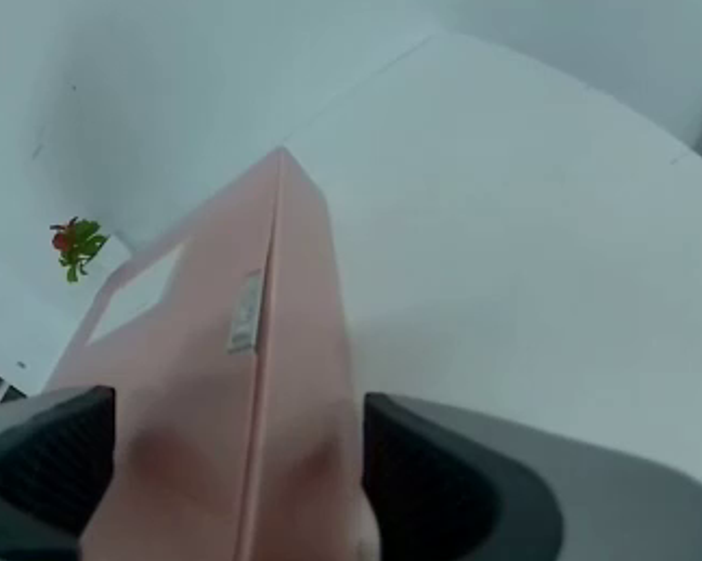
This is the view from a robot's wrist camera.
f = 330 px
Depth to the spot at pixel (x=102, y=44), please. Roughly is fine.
Somewhere near 29 centimetres.
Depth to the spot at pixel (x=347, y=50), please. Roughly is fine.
Somewhere near 36 centimetres.
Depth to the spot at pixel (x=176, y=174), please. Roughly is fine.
Somewhere near 46 centimetres.
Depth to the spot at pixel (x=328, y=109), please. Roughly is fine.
Somewhere near 41 centimetres.
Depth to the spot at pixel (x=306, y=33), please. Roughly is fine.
Somewhere near 34 centimetres.
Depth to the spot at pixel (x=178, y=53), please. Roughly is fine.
Somewhere near 33 centimetres.
